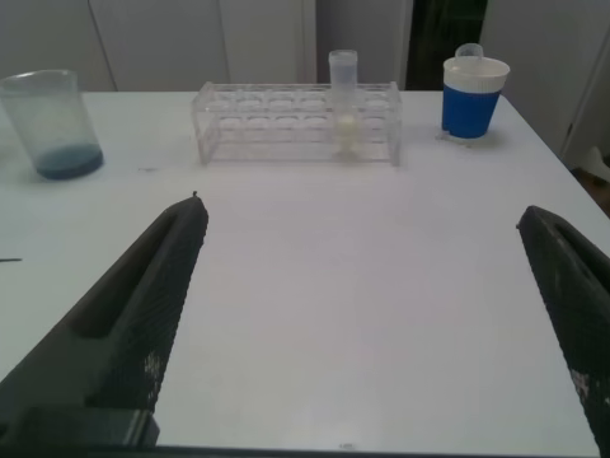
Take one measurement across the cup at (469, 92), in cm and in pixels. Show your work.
Actual size ~ 6.8 cm
Edge pixels: (443, 82), (496, 102)
Size in pixels = sqrt((496 - 443)**2 + (102 - 82)**2) = 57 px
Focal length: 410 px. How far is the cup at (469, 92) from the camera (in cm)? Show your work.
Depth = focal length * actual size / size in pixels = 410 * 6.8 / 57 = 48.9 cm
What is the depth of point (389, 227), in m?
0.400
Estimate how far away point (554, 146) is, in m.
1.604
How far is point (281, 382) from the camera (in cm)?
27.6
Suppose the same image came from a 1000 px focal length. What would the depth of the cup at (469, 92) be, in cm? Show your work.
Depth = focal length * actual size / size in pixels = 1000 * 6.8 / 57 = 119.3 cm
